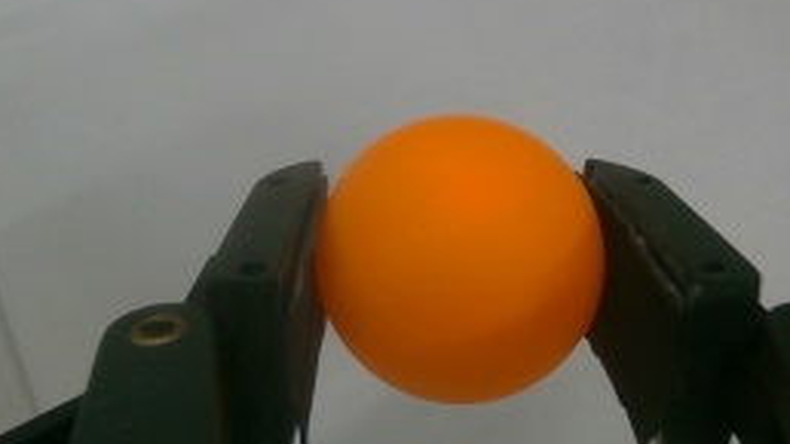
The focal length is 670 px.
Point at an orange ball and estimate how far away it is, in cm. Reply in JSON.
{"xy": [463, 243], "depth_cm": 6.7}
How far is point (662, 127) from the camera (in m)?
0.25
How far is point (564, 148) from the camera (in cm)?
23.7
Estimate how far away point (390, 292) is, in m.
0.07
